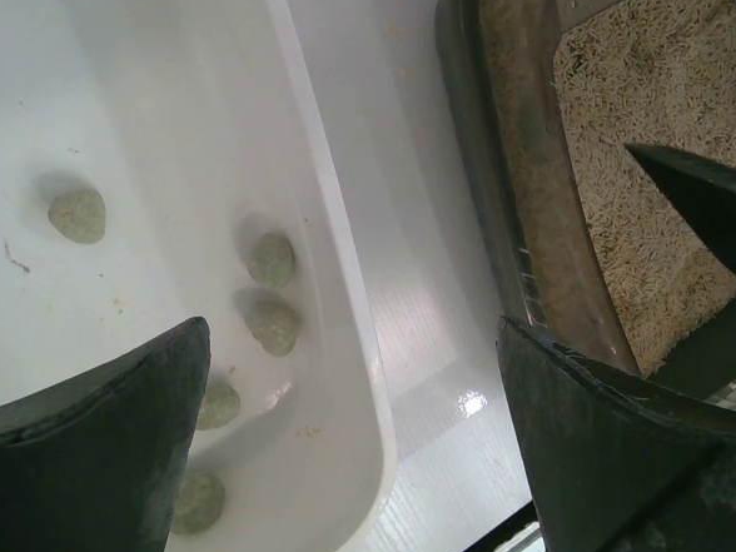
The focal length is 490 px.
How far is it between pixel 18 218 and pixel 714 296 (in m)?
0.483

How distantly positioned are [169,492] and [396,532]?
0.286 meters

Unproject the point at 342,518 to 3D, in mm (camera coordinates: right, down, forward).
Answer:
(-13, 126, 253)

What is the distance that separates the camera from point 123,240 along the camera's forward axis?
0.243m

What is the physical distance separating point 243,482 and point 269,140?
19.9cm

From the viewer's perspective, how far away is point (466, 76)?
0.234m

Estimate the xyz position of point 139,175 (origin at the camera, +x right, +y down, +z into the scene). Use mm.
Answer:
(-113, -50, 238)

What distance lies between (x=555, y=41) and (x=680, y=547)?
208 millimetres

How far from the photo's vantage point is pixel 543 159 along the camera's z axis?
9.16 inches

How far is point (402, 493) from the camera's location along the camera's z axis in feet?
1.157

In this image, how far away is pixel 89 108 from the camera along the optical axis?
22.3 cm

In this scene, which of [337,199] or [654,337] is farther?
[654,337]

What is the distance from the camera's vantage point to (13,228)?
22.4 cm

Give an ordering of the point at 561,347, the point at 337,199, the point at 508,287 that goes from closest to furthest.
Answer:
the point at 561,347 → the point at 337,199 → the point at 508,287

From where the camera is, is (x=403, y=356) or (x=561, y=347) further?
(x=403, y=356)

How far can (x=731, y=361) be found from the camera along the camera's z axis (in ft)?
1.386

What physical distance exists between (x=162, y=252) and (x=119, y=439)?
0.174m

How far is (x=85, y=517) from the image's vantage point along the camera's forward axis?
0.270 ft

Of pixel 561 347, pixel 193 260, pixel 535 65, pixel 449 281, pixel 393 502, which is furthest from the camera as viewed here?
pixel 393 502

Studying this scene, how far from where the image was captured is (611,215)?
13.22 inches

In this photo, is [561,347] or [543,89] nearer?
[561,347]

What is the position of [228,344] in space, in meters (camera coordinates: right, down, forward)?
(-0.079, 0.039, 0.276)

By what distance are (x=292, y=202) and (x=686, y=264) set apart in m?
0.304
